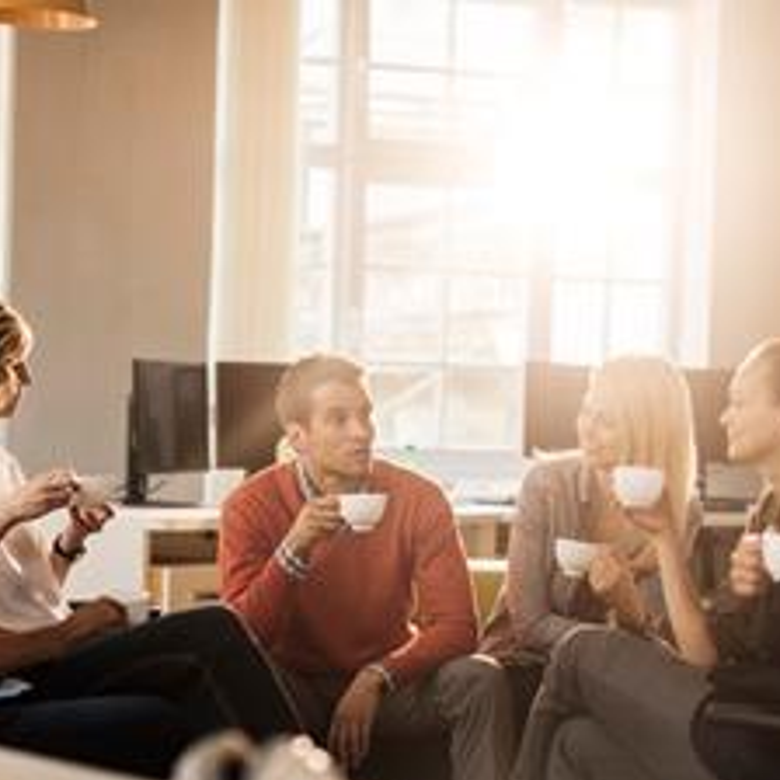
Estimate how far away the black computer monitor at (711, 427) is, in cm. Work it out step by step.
Opposite edges: (707, 368), (720, 463)
True size: about 34.6 cm
Apparent size = sqrt((720 - 707)^2 + (463 - 368)^2) = 96 px
Focal length: about 2170 px
Depth = focal length * true size / apparent size = 2170 * 34.6 / 96 = 782.1 cm
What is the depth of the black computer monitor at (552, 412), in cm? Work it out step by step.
Opposite edges: (554, 363), (554, 451)
True size: about 31.8 cm
Apparent size = 451 - 363 = 88 px
Depth = focal length * true size / apparent size = 2170 * 31.8 / 88 = 784.2 cm
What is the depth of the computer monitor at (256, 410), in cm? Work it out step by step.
Opposite edges: (251, 362), (251, 472)
True size: about 36.1 cm
Apparent size = 472 - 362 = 110 px
Depth = focal length * true size / apparent size = 2170 * 36.1 / 110 = 712.2 cm
